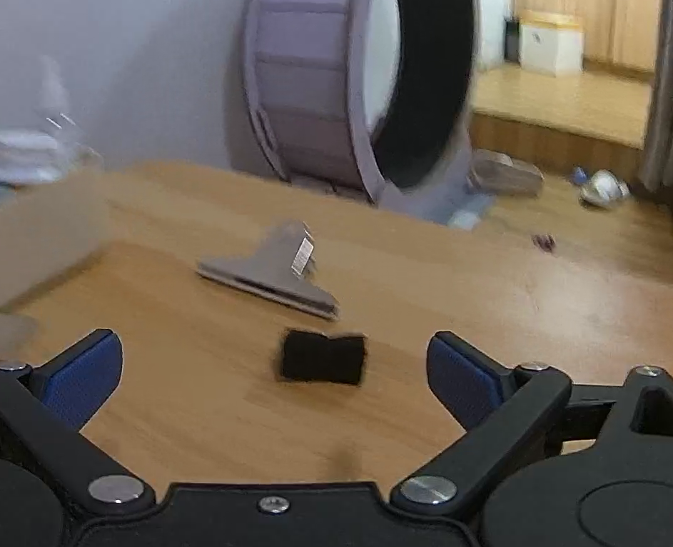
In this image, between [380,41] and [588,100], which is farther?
[588,100]

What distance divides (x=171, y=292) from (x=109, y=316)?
0.043m

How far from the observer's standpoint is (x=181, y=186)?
0.461 m

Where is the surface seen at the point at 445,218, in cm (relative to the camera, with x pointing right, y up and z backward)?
(32.4, 15.6, -155.2)

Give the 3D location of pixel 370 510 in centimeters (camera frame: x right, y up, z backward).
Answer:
(0.4, -2.8, -5.8)

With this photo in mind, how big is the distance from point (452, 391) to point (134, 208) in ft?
1.178

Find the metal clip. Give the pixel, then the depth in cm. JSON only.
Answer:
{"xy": [269, 275], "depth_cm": 31.8}

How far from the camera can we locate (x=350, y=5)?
3.027 ft

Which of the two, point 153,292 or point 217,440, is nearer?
point 217,440

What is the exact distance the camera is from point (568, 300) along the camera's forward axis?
316mm

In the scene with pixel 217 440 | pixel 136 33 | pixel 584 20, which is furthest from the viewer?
pixel 584 20

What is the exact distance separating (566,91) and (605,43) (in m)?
0.858

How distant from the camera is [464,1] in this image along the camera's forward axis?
1.429m

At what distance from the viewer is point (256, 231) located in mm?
388

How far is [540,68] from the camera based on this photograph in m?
2.792

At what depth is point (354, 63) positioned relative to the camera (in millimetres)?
960

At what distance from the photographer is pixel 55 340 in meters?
0.272

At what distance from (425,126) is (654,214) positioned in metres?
0.859
